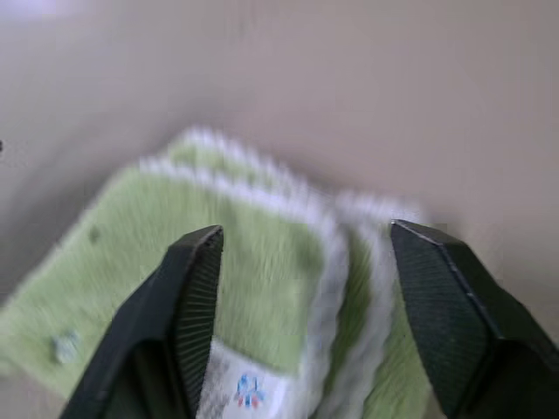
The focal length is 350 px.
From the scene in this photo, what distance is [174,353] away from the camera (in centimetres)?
6.0

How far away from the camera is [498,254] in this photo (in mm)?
117

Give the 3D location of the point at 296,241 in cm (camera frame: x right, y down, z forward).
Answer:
(0.8, 1.2, 13.5)

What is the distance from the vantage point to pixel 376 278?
11.9 cm

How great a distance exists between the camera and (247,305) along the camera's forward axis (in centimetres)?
12.9

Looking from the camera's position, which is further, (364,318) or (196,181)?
(196,181)

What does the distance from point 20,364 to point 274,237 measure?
0.413 ft

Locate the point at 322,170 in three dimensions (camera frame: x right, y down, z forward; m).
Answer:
(0.022, -0.018, 0.157)

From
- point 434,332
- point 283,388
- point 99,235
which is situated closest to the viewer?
point 434,332

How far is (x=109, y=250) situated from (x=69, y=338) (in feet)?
0.13

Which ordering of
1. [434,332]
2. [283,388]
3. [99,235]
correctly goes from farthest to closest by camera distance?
1. [99,235]
2. [283,388]
3. [434,332]

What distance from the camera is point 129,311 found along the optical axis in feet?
0.21

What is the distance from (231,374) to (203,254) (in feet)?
0.21

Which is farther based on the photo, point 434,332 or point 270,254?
point 270,254

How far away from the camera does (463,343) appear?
65mm

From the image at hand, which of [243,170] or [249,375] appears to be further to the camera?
[243,170]

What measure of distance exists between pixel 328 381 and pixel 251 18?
255 mm

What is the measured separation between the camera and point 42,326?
152mm

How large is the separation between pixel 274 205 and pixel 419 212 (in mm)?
58

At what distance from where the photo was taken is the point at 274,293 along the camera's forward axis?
0.13 metres

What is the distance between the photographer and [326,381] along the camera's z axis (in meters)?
0.11

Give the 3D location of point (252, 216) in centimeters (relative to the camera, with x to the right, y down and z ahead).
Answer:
(-0.9, 0.3, 14.7)

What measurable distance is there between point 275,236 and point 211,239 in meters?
0.06
